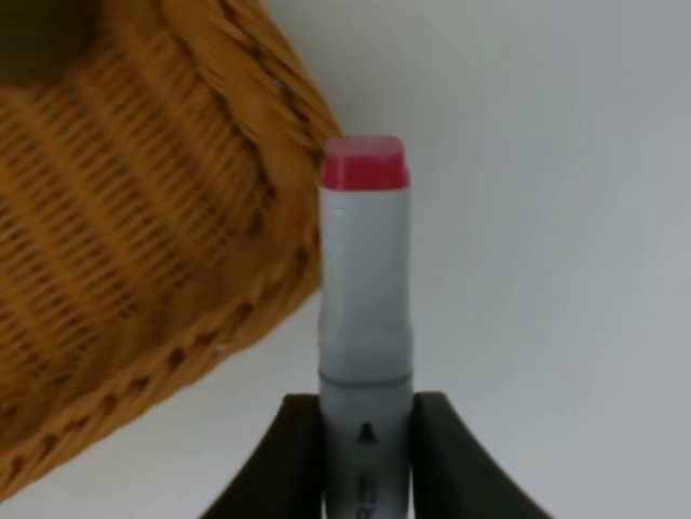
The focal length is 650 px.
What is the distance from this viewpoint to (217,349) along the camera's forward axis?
0.201 m

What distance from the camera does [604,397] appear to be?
0.240 meters

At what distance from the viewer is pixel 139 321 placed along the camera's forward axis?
248 millimetres

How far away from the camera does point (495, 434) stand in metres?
0.246

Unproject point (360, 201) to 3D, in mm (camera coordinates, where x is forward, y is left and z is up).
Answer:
(96, -2, 9)

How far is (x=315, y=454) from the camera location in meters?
0.105

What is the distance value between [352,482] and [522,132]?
171mm

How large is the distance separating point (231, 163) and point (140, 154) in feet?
0.118

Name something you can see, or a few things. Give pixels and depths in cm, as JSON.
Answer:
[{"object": "white marker", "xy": [365, 270], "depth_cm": 9.9}]

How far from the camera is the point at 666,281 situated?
23.5 centimetres

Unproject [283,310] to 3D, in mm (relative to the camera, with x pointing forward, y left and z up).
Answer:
(201, 19, -14)

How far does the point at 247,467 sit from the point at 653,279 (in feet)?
0.630

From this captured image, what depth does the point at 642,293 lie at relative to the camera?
0.777 ft

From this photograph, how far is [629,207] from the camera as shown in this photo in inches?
9.31

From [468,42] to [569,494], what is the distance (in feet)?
0.564
